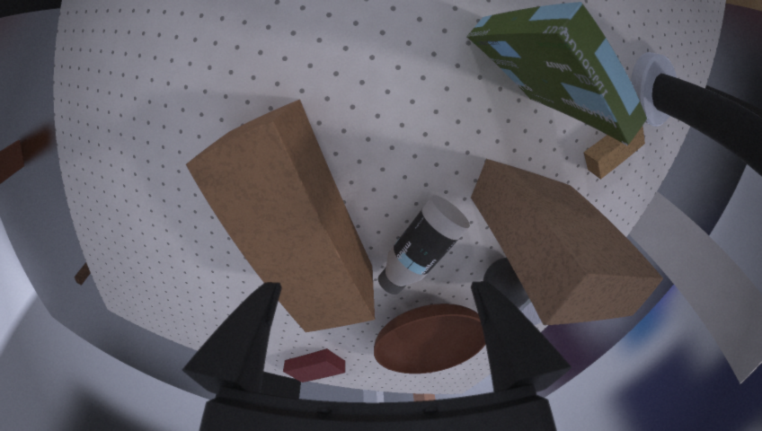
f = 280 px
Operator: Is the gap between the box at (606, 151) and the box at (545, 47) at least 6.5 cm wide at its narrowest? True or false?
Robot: True
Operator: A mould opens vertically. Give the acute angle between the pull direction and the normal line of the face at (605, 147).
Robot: 89°
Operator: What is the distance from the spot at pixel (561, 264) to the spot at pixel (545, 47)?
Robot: 12.0 cm
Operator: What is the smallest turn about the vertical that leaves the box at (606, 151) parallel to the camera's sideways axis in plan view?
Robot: 37°
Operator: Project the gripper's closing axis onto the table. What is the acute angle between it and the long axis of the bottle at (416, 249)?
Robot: 59°
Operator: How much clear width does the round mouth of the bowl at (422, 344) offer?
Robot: 15.7 cm
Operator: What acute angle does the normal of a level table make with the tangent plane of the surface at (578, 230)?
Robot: 0°
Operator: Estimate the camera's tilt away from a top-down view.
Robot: 33°
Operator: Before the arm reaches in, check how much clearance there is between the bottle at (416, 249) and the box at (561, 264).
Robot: 1.5 cm
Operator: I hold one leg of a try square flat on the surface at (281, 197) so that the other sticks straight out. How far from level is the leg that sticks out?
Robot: 90°
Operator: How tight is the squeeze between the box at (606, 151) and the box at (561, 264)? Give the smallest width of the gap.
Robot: 2.9 cm
